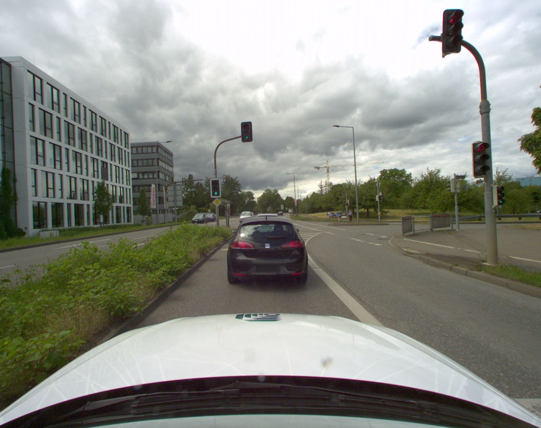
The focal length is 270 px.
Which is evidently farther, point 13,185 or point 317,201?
point 317,201

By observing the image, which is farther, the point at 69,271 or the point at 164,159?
the point at 164,159

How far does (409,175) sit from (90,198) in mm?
62342

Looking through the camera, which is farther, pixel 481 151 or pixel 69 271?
pixel 481 151

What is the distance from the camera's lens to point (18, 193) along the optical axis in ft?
88.4

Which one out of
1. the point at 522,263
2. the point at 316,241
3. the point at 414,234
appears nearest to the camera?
the point at 522,263

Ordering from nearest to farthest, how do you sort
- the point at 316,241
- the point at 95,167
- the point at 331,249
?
the point at 331,249 → the point at 316,241 → the point at 95,167

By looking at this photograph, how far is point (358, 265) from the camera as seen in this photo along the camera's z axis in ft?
25.6

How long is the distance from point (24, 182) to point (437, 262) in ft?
119

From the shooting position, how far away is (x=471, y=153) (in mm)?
7067

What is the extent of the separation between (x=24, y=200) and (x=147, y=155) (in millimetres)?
44904

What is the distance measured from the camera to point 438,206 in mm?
40900

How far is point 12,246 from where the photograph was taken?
12215 millimetres

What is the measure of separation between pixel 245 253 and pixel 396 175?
6381 cm

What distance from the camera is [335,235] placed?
17340 millimetres

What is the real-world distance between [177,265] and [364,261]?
5.59 metres

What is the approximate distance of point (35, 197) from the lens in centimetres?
2812

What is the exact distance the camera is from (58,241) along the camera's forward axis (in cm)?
1502

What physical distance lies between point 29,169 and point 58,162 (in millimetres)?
5039

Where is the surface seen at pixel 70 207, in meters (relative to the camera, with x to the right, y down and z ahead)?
(-25.89, -0.77, 33.78)

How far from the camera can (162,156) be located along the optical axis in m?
72.6

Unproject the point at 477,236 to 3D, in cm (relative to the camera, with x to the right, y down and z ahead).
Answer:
(1024, 110, 1428)

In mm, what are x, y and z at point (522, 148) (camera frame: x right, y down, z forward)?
(16892, -4351, 19422)
